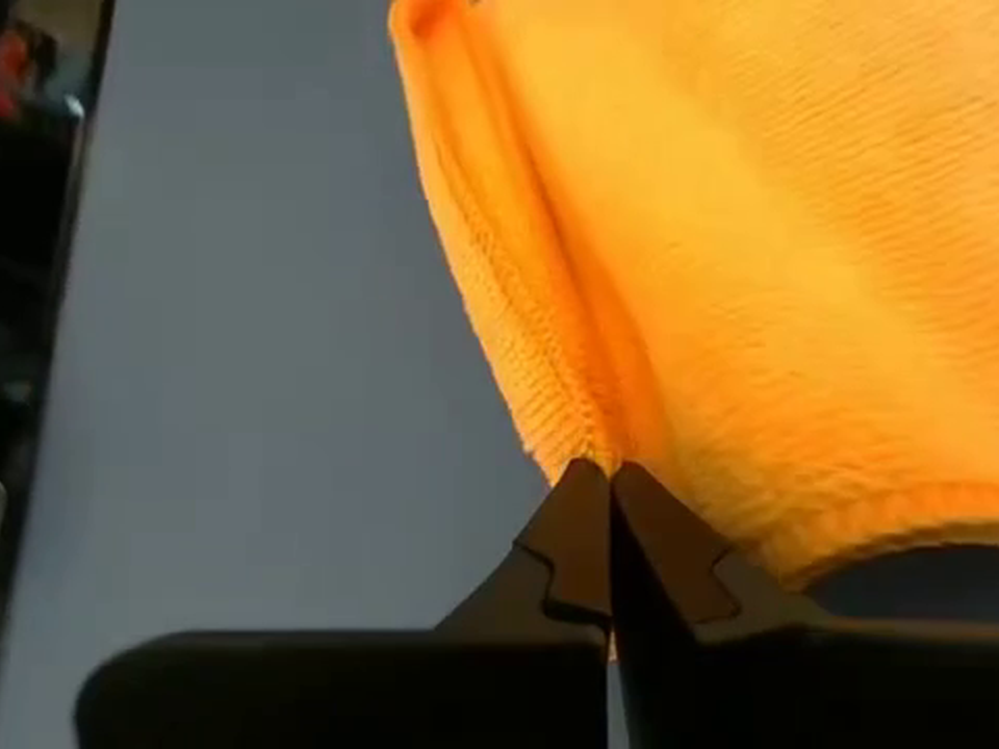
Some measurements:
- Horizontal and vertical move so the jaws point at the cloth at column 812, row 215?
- 1.6 inches right, 1.6 inches up
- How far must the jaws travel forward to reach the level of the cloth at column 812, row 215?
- 1.1 inches
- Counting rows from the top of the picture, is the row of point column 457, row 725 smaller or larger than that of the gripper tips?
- larger
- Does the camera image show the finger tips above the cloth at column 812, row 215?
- no
